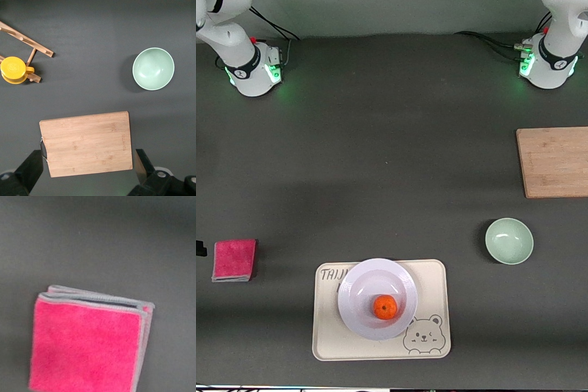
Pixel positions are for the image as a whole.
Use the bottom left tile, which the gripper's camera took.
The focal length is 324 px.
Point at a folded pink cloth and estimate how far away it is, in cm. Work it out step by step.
Pixel: (89, 350)
Edge pixels: (32, 336), (143, 356)
Apparent span = √((143 - 32)² + (356 - 336)²) = 113 px
Real span ≈ 12.4 cm
Depth = focal length × real span / apparent span = 324 × 12.4 / 113 = 35.6 cm
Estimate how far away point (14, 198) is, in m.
0.348
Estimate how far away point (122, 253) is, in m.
0.346
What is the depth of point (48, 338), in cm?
35.7
